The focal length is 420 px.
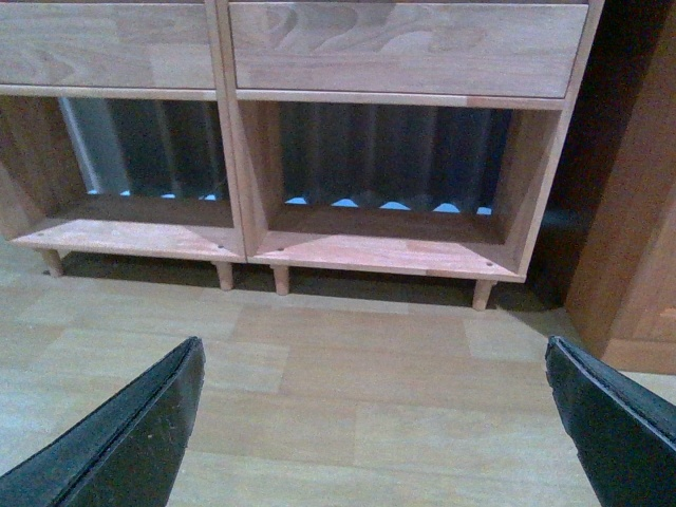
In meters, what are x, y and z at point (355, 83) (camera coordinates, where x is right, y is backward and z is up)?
(0.028, -0.704, 0.294)

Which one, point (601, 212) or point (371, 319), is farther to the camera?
point (371, 319)

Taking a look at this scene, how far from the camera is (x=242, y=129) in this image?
2.659 feet

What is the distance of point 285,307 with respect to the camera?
0.93 metres

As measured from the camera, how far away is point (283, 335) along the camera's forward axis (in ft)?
2.85

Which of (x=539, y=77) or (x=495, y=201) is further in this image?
(x=495, y=201)

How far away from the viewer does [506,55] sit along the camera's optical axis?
0.65 meters

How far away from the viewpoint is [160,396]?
7.9 centimetres

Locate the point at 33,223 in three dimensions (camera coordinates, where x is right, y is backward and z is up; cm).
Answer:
(-76.9, -105.0, 8.9)

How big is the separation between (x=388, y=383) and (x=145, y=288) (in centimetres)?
60.3

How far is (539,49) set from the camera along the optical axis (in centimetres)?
64.5

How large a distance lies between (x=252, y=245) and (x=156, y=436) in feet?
2.95

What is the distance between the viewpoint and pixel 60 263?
1028 mm

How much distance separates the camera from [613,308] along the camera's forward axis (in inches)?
29.62

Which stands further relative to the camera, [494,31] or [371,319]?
[371,319]

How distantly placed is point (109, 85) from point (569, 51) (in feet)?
2.56

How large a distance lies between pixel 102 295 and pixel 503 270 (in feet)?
2.95
